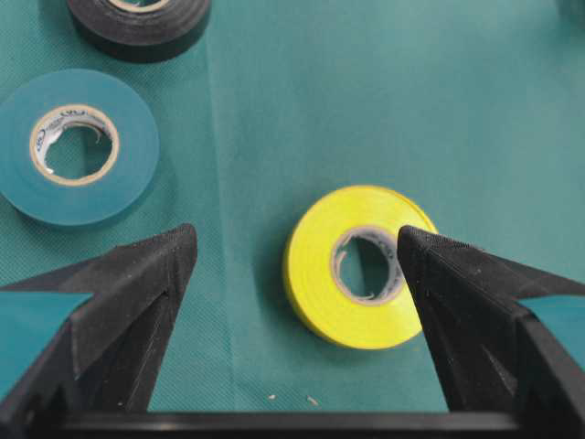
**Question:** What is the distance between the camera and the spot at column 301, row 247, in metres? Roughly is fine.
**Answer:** around 0.26 m

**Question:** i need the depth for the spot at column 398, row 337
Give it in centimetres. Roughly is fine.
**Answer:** around 25 cm

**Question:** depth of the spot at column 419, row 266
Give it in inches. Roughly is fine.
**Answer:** around 6 in

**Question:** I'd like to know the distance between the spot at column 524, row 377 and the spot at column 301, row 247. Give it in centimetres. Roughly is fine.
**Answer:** around 17 cm

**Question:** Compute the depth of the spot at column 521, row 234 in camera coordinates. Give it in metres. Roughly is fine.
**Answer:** around 0.30 m

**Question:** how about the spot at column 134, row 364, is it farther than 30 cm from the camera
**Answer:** no

